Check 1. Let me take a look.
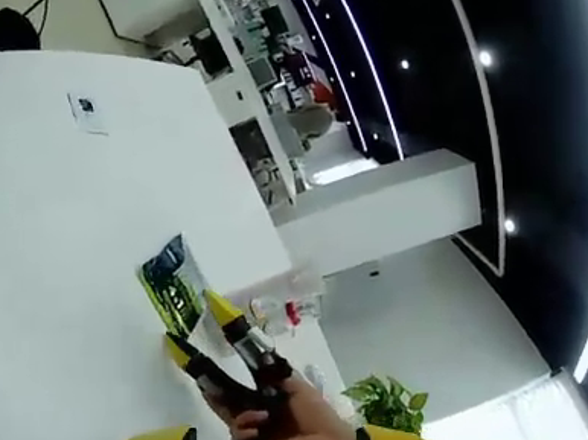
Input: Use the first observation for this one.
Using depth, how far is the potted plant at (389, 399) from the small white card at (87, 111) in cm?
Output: 114.2
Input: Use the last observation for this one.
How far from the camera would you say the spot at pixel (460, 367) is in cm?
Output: 233.3
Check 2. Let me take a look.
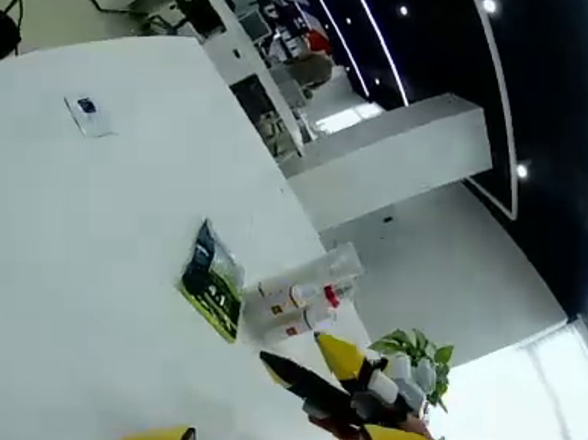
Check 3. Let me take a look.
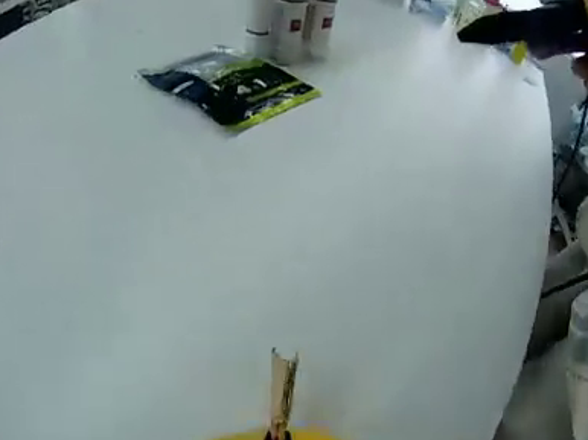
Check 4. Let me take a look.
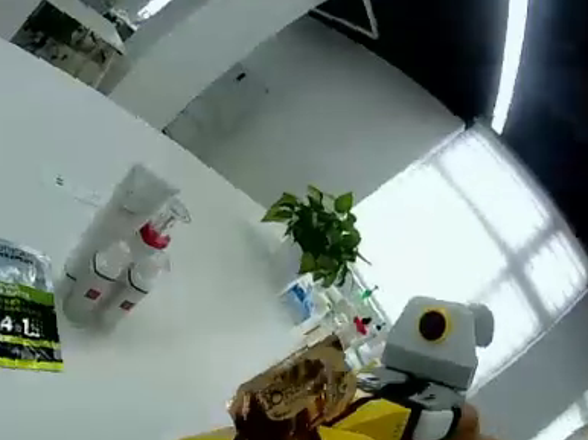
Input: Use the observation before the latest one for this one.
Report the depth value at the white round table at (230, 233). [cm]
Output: 18.8
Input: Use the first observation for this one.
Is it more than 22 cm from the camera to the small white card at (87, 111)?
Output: Yes
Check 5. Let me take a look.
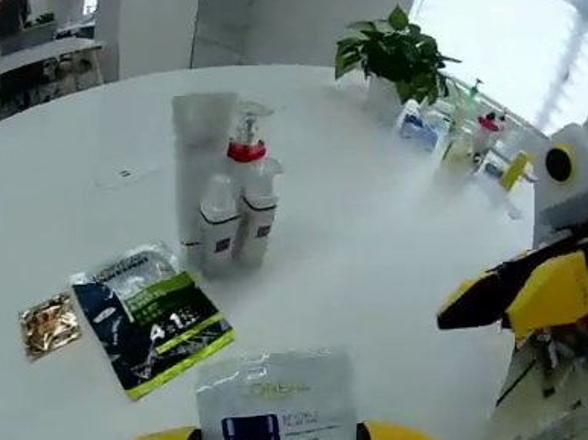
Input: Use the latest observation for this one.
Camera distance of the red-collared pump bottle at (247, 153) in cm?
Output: 29.7
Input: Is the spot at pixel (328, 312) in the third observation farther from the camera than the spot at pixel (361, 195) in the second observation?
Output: No
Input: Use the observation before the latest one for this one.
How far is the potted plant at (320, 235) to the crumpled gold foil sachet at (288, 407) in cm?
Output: 95.1
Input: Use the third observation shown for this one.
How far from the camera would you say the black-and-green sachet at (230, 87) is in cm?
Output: 28.4
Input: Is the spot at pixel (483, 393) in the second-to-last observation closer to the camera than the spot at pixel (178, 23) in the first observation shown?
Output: Yes
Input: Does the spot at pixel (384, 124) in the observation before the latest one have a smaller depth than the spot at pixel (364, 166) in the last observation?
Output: No
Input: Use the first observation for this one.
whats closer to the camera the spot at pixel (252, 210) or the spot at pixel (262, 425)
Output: spot at pixel (262, 425)
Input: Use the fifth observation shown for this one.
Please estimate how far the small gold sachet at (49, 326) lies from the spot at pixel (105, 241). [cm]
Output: 12.6
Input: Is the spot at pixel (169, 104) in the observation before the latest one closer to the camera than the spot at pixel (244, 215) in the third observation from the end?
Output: No
